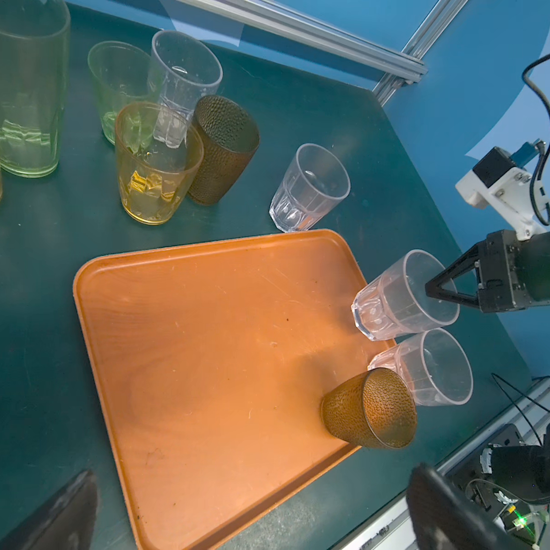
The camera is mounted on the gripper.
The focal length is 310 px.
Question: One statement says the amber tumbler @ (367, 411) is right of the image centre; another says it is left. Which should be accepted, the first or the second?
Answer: the first

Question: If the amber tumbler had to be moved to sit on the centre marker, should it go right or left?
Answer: left

